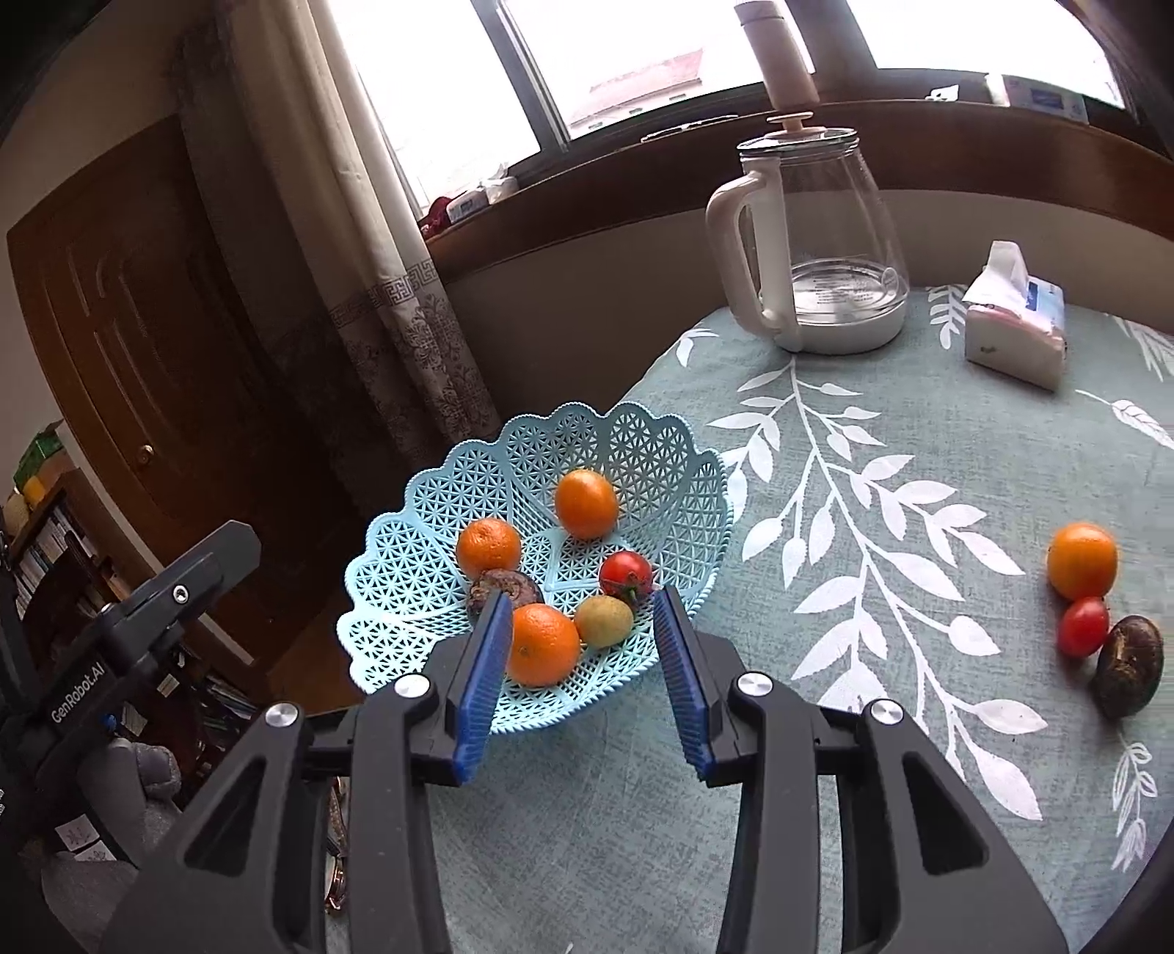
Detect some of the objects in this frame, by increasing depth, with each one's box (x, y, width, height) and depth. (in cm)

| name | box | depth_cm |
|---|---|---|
| orange fruit | [506, 603, 74, 84] | 18.7 |
| green-yellow round fruit | [574, 595, 60, 54] | 19.9 |
| red tomato | [599, 550, 54, 58] | 21.5 |
| dark brown mushroom | [466, 569, 78, 49] | 23.0 |
| orange fruit | [456, 517, 65, 62] | 25.0 |
| blue plastic basket | [338, 402, 394, 331] | 25.5 |
| orange fruit | [554, 469, 65, 71] | 25.7 |
| glass electric kettle | [707, 112, 201, 242] | 30.0 |

